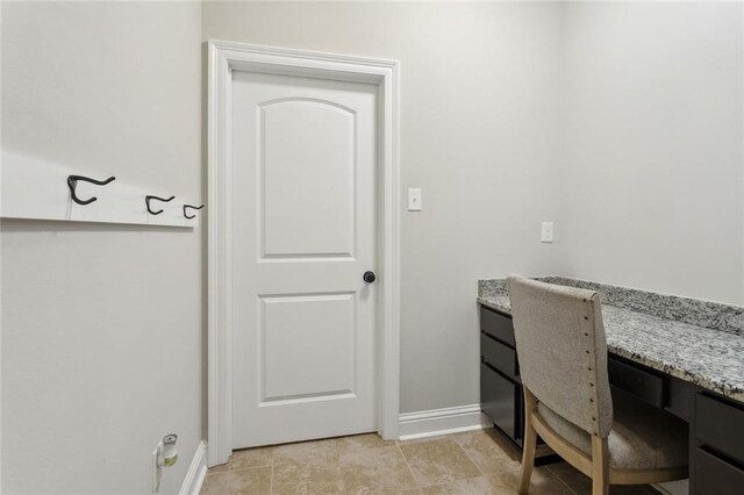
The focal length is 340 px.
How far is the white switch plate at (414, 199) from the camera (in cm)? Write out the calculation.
Opposite edges: (414, 188), (414, 211)
True span ≈ 12.9 cm
Apparent span = 211 - 188 = 23 px
Distance = focal length · true span / apparent span = 340 · 12.9 / 23 = 190.7 cm
